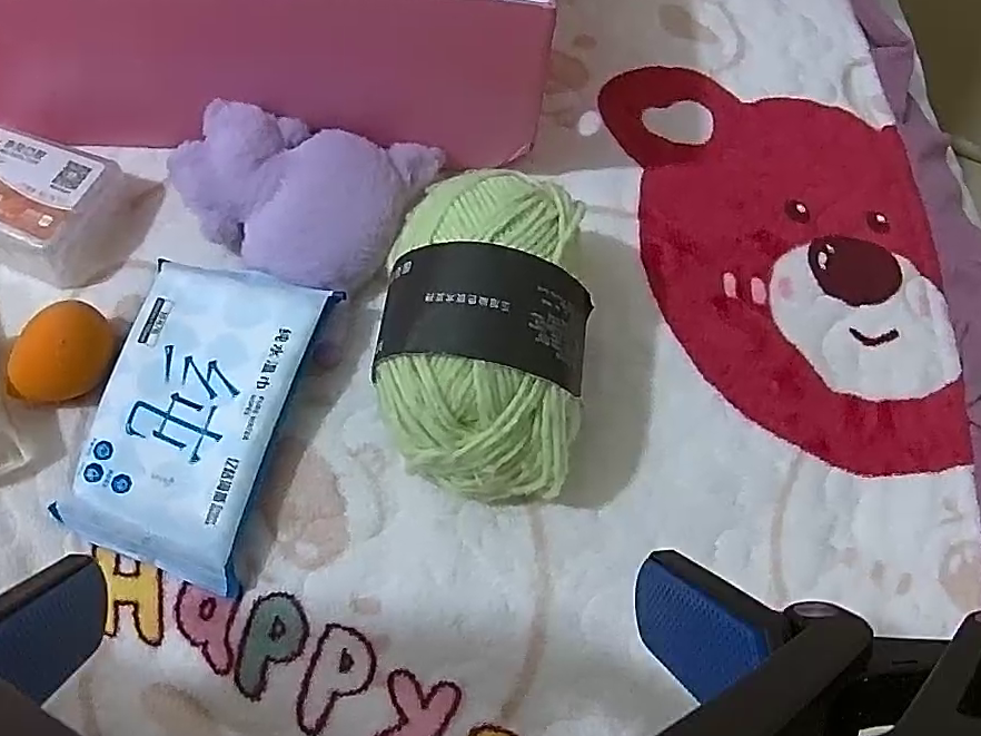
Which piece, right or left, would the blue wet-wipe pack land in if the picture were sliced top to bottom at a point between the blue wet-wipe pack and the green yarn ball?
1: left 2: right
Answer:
1
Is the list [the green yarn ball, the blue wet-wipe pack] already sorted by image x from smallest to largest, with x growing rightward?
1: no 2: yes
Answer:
1
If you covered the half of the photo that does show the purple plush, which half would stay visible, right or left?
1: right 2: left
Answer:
1
